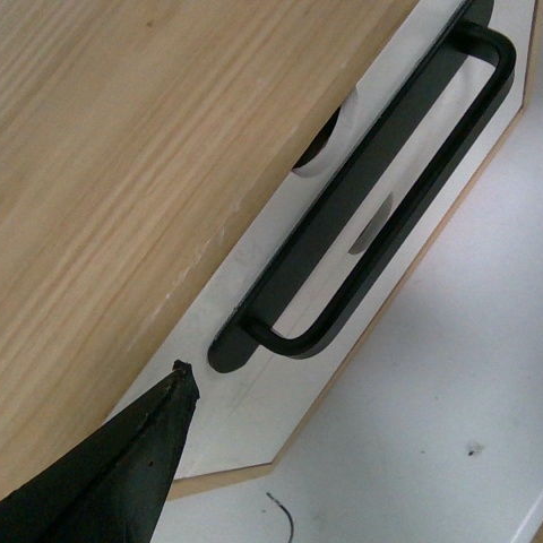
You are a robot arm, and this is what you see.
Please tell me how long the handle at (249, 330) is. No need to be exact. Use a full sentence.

Taking its longest dimension, the handle at (249, 330) measures about 7 in.

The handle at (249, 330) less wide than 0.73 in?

no

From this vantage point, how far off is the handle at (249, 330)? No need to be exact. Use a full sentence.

The camera depth at the handle at (249, 330) is 7 in.

